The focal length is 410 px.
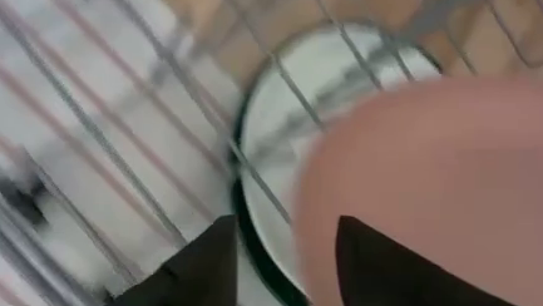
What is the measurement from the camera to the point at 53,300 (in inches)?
9.77

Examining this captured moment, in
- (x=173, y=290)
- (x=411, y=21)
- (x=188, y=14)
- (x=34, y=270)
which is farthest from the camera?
(x=411, y=21)

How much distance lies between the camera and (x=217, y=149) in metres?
0.311

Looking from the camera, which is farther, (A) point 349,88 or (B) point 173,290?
(A) point 349,88

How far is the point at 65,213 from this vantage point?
10.18 inches

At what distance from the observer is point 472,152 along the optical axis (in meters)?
0.181

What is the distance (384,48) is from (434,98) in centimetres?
19.3

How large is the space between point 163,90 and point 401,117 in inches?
7.27

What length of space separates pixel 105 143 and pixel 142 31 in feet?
0.294

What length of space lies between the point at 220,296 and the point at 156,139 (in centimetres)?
23.3

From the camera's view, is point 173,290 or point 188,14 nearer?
point 173,290

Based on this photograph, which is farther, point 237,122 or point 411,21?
point 411,21

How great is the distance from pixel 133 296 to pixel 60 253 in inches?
9.04

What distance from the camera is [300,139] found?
12.89 inches

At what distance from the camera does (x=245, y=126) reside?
11.85 inches

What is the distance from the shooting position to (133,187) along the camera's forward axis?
0.920 ft

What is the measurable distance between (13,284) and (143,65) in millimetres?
172

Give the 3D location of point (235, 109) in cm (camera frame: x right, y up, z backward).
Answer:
(-3.0, 3.4, -32.3)

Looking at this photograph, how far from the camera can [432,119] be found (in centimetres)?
18.1

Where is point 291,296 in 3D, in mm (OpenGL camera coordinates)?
(14, -102, -288)

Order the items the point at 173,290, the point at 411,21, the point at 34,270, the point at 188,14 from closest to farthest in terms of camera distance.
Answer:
the point at 173,290, the point at 34,270, the point at 188,14, the point at 411,21

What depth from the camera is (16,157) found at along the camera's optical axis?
0.823ft

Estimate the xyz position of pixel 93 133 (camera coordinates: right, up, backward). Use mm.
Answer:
(-125, 14, -274)
